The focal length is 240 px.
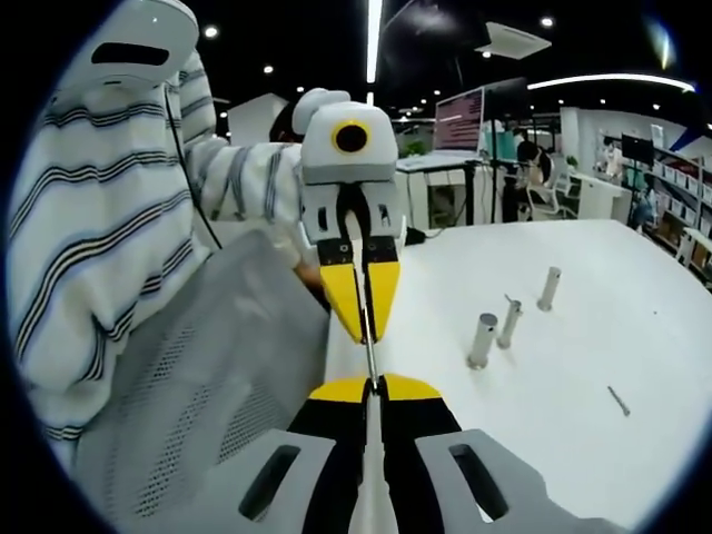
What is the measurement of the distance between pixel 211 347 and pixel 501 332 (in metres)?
0.325

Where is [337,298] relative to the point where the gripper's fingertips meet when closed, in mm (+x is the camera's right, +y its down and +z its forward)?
(-21, -47, 7)

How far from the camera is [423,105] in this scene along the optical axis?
4.253 meters

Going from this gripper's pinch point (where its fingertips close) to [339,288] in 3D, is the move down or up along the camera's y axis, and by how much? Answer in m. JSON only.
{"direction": "up", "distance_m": 0.052}

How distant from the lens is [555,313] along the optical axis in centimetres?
26.4

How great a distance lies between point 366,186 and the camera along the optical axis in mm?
183

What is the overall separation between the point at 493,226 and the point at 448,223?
1.797 metres

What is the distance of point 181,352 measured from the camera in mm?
145

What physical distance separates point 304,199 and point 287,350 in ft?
0.561

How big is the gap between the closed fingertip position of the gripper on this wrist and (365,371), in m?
0.130

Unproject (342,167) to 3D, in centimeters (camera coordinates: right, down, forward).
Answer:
(-1.9, -7.9, 16.6)

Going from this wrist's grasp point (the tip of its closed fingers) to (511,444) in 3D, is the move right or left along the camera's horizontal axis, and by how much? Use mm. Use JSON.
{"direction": "right", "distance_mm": 123}

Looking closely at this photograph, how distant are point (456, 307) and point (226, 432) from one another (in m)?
0.317

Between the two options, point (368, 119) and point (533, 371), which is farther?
point (533, 371)

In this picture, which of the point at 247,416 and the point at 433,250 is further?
the point at 433,250

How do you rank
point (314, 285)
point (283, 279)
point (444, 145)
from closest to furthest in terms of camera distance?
point (283, 279) → point (314, 285) → point (444, 145)

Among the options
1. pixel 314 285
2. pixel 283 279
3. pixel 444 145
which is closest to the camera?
pixel 283 279

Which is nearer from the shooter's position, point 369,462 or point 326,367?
point 369,462

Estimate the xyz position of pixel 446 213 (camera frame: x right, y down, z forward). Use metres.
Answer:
(0.799, -0.598, 2.246)

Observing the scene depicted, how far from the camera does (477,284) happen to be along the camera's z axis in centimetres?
36.0

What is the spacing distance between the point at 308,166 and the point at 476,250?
0.410 metres

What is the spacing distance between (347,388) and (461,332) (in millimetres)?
228

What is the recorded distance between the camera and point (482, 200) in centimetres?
188.7

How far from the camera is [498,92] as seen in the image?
124.8 centimetres

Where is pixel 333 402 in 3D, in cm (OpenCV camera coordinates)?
(-1.3, 4.8, 7.8)

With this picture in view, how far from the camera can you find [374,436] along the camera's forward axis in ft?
0.573

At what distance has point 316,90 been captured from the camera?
15.0 centimetres
